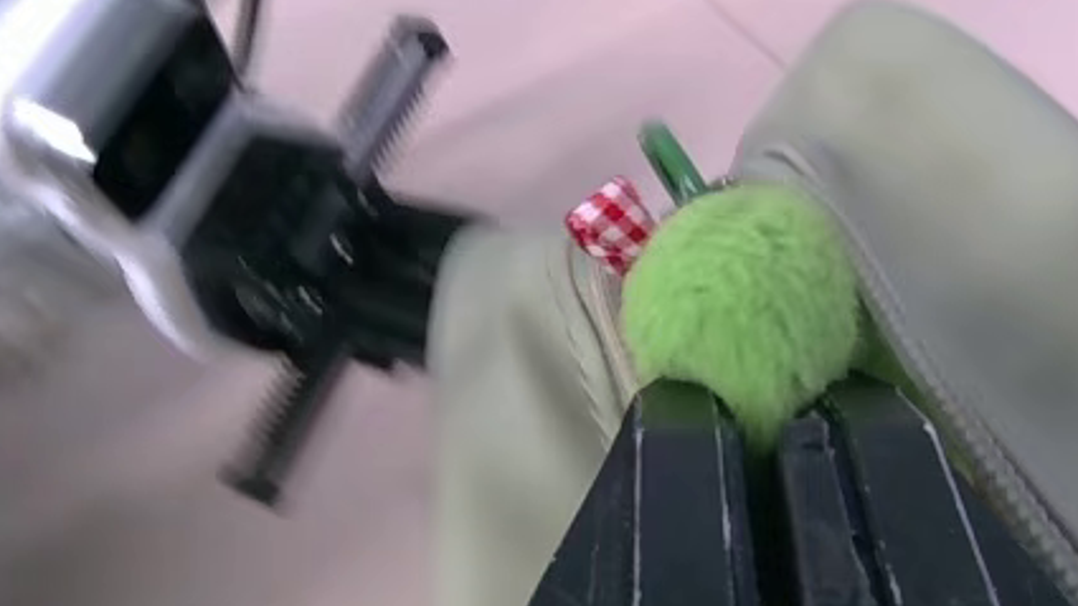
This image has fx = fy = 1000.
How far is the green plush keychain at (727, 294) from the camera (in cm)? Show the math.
Physical size ~ 2.2 cm
Endpoints: (643, 254), (856, 356)
Size in pixels = sqrt((856 - 643)**2 + (356 - 254)**2) = 236 px
Distance from the camera = focal length * physical size / size in pixels = 1000 * 2.2 / 236 = 9.3 cm
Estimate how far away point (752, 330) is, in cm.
8.7
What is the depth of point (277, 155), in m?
0.220
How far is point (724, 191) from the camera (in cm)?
10.0
